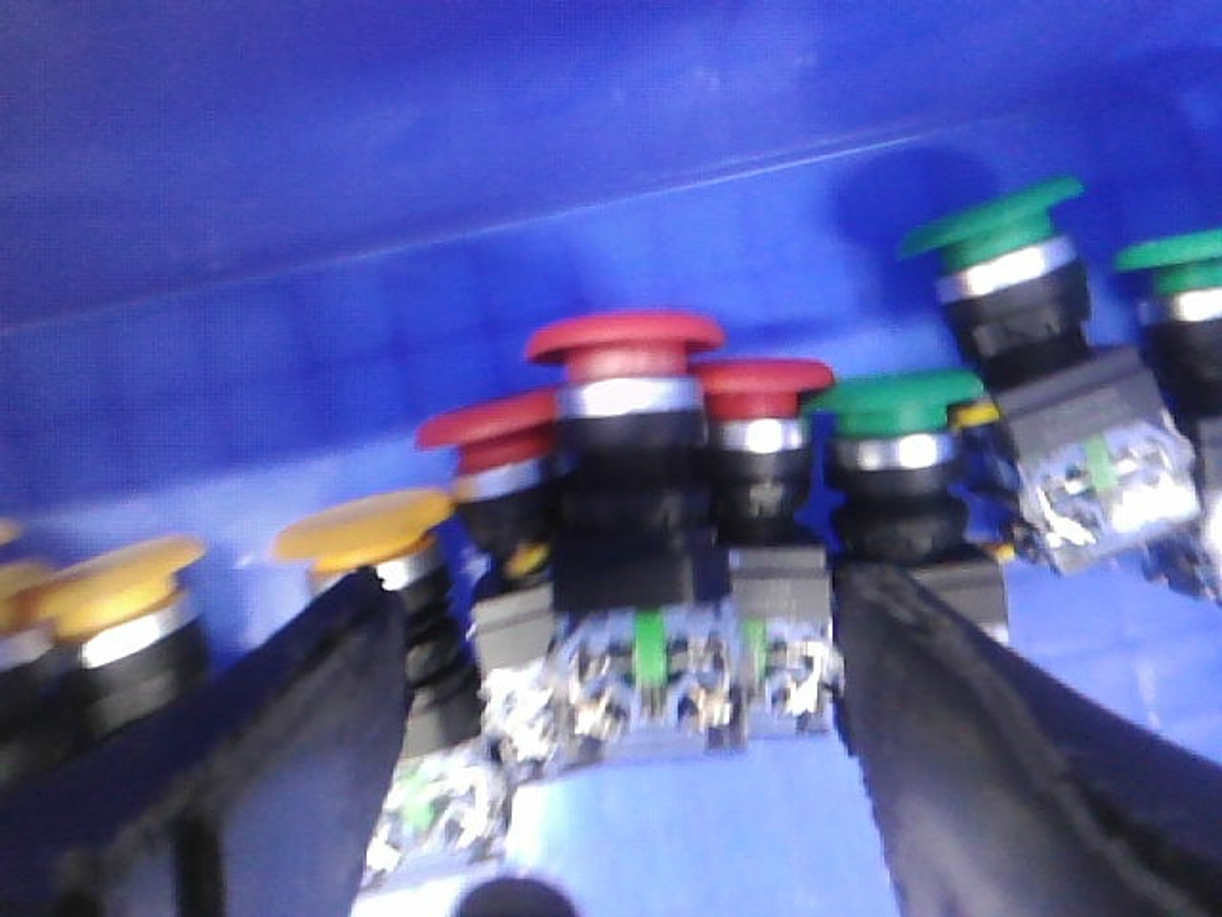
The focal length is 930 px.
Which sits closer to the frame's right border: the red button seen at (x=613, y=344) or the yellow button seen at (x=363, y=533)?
the red button
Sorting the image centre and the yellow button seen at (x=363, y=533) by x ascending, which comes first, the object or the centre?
the object
